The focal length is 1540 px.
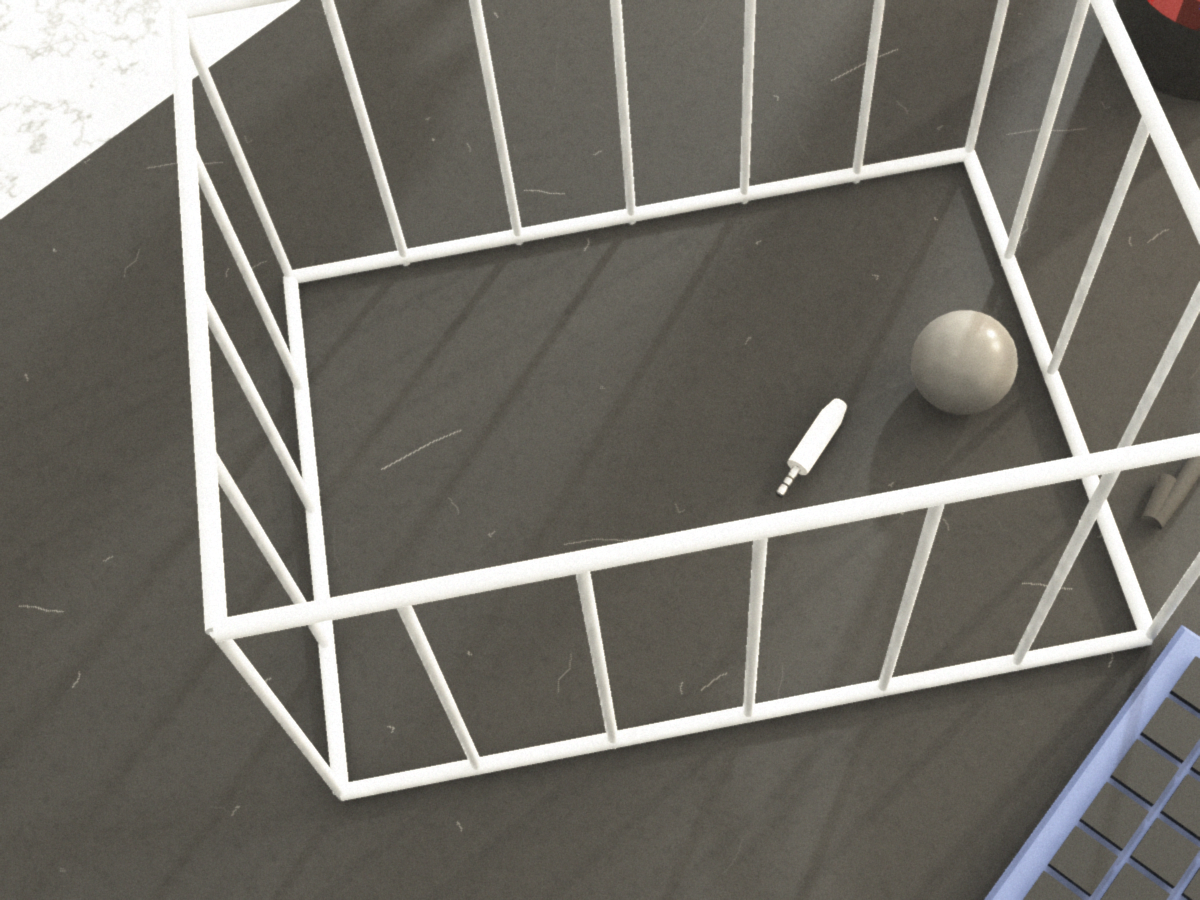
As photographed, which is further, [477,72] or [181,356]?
[477,72]

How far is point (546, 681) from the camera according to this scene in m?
0.559

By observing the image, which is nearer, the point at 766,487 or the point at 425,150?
the point at 766,487

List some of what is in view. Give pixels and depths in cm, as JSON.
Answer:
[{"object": "ball", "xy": [964, 362], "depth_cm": 56.9}]

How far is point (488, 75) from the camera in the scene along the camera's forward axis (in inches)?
22.02

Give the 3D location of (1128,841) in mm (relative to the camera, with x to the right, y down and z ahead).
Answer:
(173, 128, 503)

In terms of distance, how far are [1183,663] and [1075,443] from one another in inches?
3.72

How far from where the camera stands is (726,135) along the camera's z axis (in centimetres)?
67.2

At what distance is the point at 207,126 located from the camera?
0.693 m

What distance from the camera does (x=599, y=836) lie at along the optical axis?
1.744 ft

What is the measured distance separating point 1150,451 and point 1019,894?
0.171 metres

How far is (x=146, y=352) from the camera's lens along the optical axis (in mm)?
638

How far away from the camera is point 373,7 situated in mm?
721

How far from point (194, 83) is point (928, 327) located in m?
0.356

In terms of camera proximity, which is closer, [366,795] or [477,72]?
[366,795]

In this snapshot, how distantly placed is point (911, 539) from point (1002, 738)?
0.266 feet

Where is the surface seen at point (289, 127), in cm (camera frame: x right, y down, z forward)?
(-13.9, -14.5, 69.0)

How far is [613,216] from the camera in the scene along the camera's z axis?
0.647m
